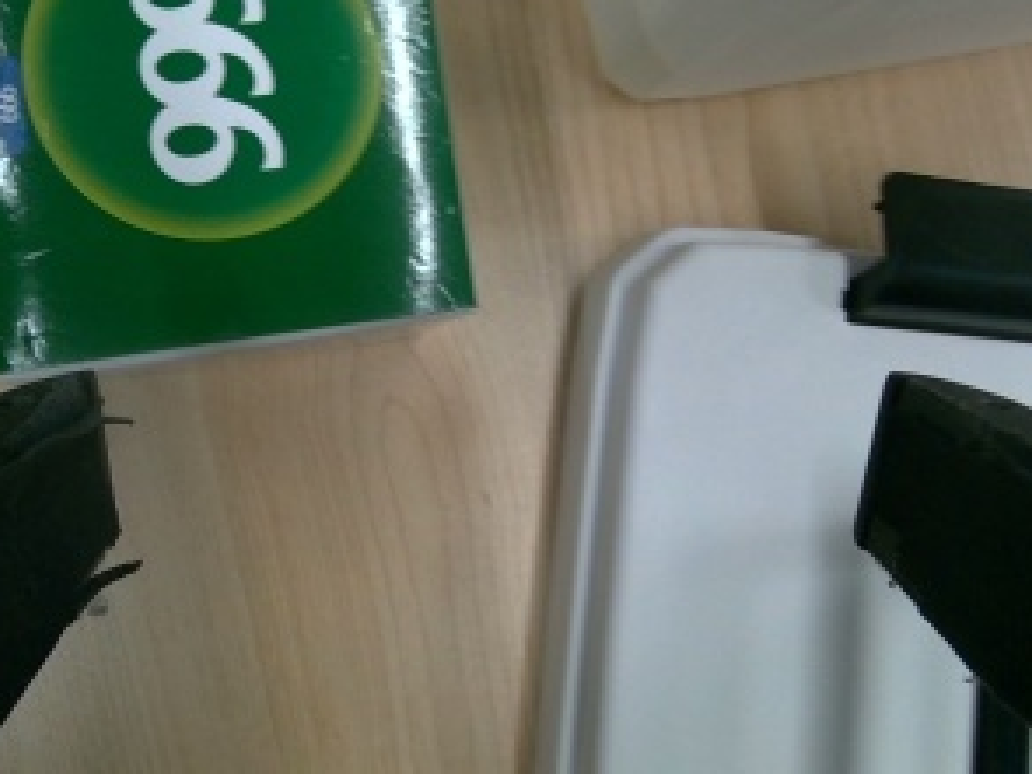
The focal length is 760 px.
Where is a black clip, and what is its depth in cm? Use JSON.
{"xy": [995, 257], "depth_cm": 17.6}
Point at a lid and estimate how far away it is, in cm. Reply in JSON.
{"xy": [764, 527], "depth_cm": 17.8}
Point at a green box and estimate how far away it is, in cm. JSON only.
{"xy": [208, 127], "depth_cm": 11.7}
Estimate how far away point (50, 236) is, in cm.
11.4
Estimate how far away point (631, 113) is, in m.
0.20
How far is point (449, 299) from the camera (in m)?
0.12
